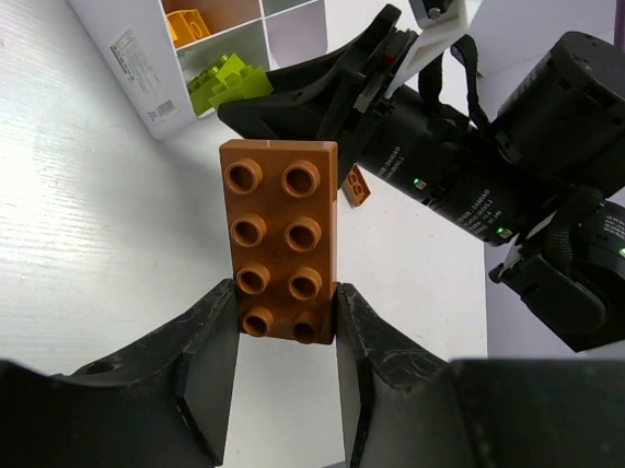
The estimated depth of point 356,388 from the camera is 0.08 m.
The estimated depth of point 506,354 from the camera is 0.81 m.
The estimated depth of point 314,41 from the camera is 0.44 m.
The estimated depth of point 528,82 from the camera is 0.22 m.
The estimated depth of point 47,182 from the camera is 0.31 m.
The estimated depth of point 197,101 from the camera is 0.33 m.
